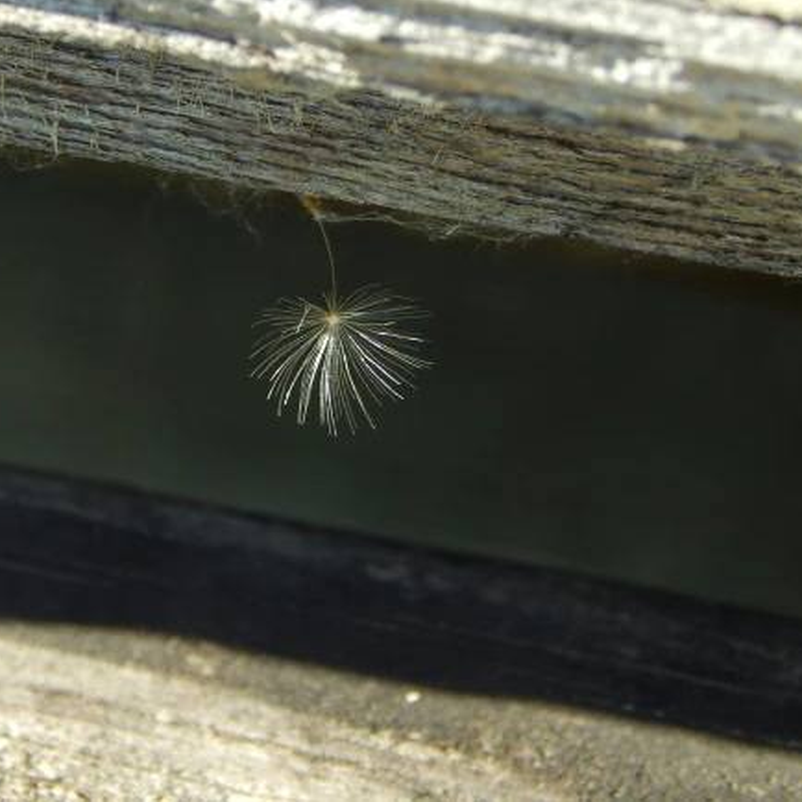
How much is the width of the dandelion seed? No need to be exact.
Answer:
about 1 centimeter
